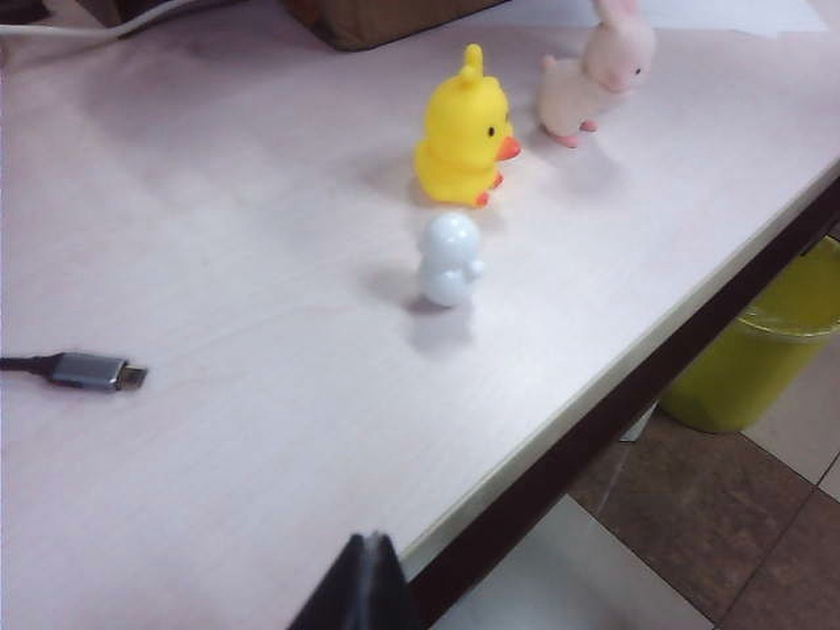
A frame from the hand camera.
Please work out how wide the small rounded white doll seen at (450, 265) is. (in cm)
1.9 centimetres

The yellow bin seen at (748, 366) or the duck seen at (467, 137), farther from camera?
The yellow bin

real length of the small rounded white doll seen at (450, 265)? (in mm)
35 millimetres

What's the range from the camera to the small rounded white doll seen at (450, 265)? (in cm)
20.6 centimetres

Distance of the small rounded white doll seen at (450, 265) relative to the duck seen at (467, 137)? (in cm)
5.7 centimetres

